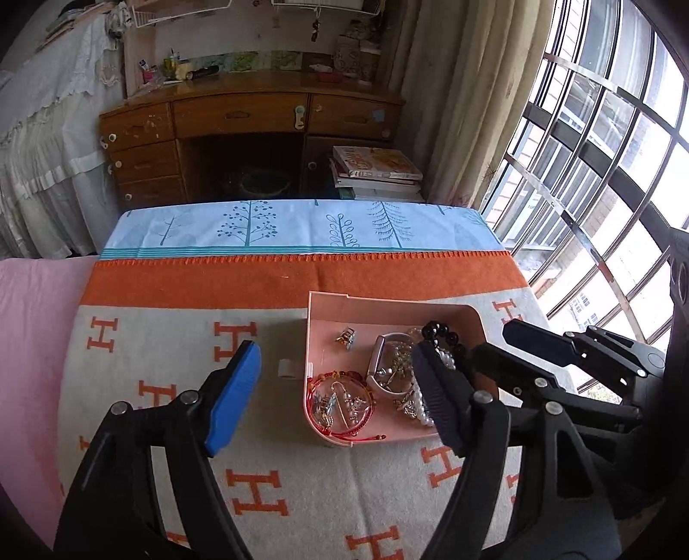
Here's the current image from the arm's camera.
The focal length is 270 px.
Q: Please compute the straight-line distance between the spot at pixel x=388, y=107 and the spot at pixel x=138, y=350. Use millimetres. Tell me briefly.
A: About 1000 millimetres apart.
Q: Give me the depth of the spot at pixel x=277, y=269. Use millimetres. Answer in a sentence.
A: I'd say 312 millimetres.
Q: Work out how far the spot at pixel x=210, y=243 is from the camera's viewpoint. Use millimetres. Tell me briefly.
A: About 325 millimetres from the camera.
